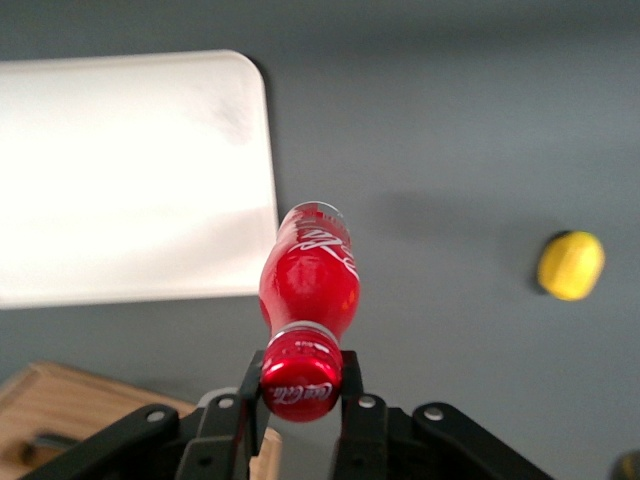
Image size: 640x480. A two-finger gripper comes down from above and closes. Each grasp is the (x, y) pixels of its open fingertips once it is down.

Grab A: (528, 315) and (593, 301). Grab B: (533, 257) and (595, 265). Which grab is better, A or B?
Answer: B

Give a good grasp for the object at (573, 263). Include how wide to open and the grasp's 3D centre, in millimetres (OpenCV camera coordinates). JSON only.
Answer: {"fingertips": [[540, 291], [583, 226]], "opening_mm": 90, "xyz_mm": [278, 23, 450]}

